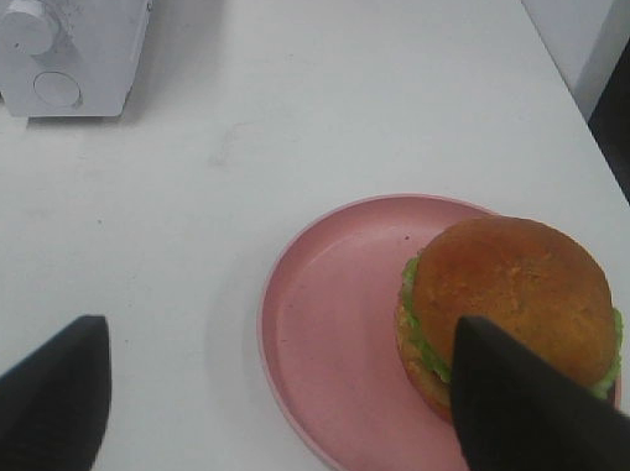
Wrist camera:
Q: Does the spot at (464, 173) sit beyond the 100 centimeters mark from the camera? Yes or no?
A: no
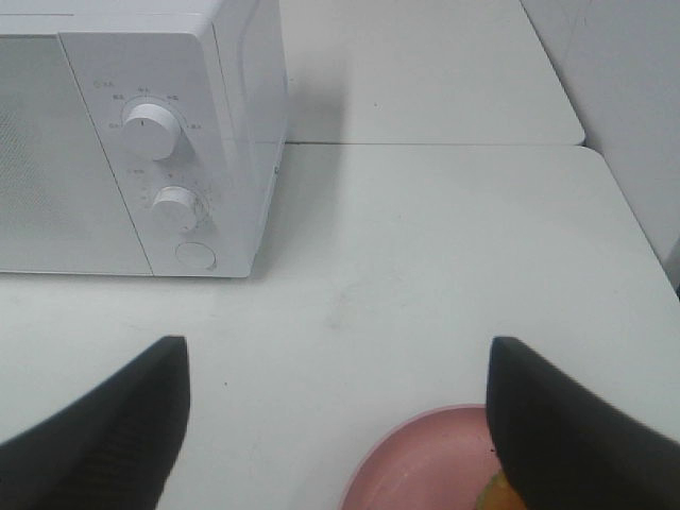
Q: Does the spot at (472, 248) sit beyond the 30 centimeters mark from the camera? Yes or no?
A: yes
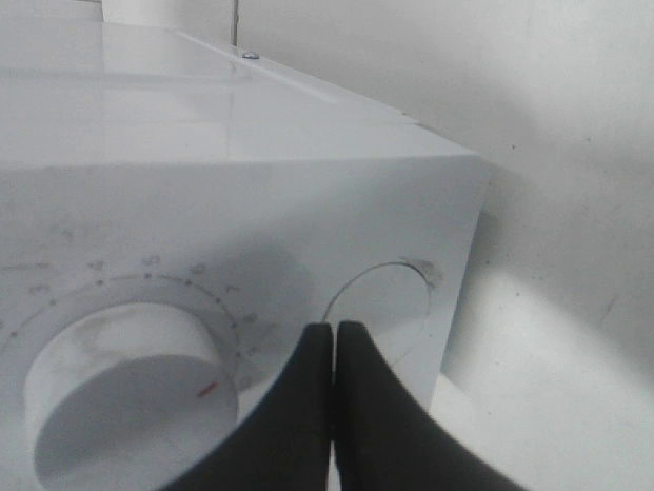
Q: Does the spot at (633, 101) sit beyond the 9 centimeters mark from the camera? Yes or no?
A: yes
